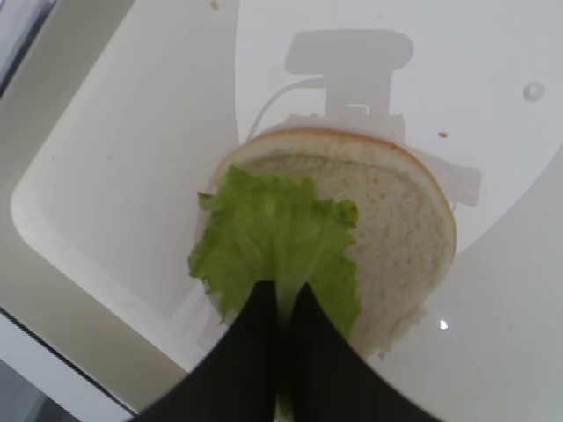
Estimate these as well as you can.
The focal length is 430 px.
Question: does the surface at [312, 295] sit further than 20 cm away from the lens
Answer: No

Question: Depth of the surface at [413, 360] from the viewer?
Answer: 17.1 cm

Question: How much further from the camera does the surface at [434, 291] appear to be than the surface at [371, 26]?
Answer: 2.3 cm

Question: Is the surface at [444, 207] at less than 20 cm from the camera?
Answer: Yes

